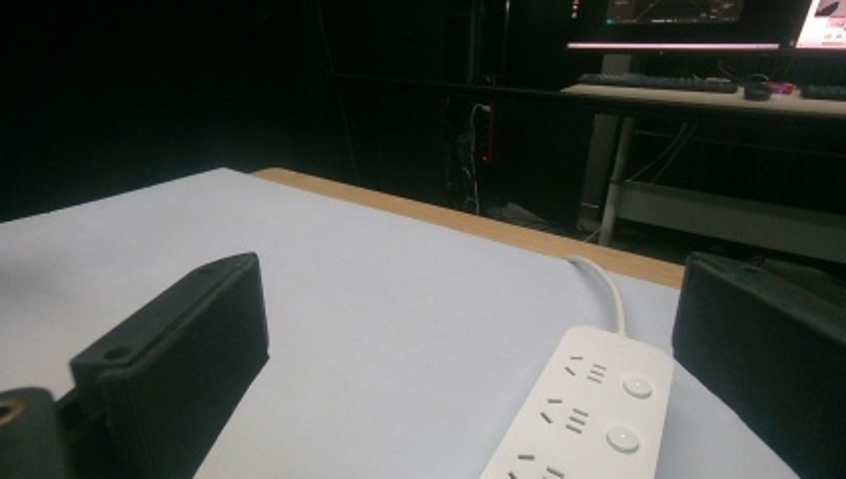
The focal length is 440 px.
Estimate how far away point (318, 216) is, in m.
0.56
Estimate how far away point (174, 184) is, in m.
0.66
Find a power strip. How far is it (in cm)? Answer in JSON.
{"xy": [585, 430], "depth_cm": 21.9}
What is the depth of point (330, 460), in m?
0.23
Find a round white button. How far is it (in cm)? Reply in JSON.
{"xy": [623, 442], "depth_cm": 20.9}
